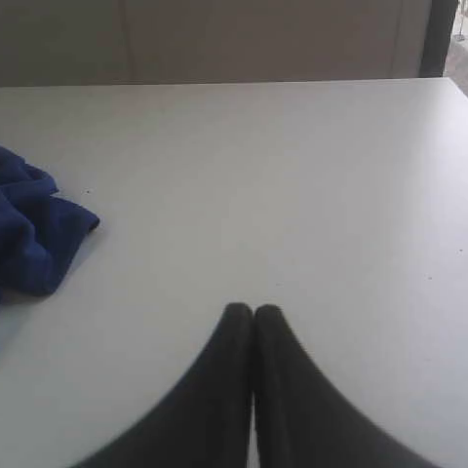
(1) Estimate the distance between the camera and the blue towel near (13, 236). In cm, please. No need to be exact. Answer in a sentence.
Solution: It's 36 cm away.
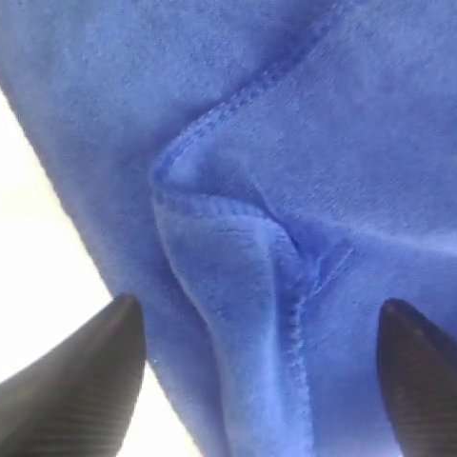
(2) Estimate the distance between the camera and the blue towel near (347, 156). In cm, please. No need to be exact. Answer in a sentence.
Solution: It's 16 cm away.
